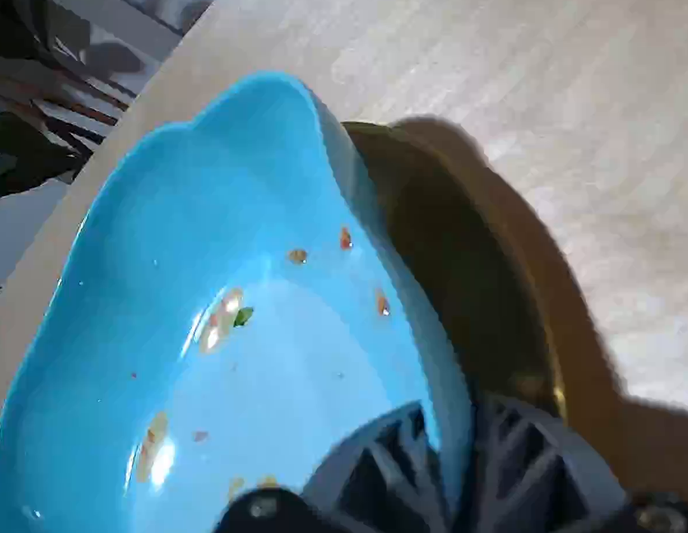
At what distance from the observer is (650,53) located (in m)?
0.129

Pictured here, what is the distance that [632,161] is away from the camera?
0.126 metres

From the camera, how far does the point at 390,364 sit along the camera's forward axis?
14.5 centimetres

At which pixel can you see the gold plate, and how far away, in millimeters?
(450, 277), 143 millimeters

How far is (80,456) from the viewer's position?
0.715 feet

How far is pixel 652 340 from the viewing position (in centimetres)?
11.1

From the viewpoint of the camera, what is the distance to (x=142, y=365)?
221 millimetres

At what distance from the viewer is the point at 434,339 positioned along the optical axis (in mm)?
107

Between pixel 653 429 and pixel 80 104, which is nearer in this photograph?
pixel 653 429

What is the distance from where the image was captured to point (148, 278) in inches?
8.38

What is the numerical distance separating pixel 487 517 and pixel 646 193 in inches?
3.38

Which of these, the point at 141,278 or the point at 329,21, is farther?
the point at 329,21

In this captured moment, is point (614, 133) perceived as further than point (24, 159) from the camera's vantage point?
No

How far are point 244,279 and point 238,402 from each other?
0.042m

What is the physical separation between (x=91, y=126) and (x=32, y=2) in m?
0.357

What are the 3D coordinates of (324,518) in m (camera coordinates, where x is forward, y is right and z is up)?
(0.074, -0.003, -0.033)

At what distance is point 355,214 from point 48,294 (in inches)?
15.31

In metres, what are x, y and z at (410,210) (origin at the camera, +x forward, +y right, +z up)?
(0.158, 0.017, 0.016)
